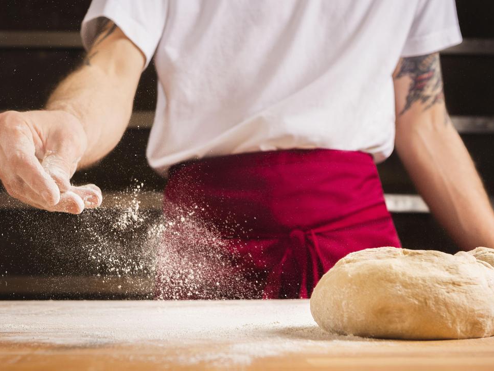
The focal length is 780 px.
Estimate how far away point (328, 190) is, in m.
1.312
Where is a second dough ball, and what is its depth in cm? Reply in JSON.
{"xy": [413, 295], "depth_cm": 85.9}
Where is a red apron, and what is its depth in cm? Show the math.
Pixel: (268, 222)
Edges: (159, 248), (383, 195)
Apparent span = √((383 - 159)² + (248 - 195)²) = 230 px
True span ≈ 38.8 cm
Depth = focal length × true span / apparent span = 780 × 38.8 / 230 = 131.6 cm
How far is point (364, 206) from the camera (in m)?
1.337
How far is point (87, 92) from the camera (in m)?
1.362
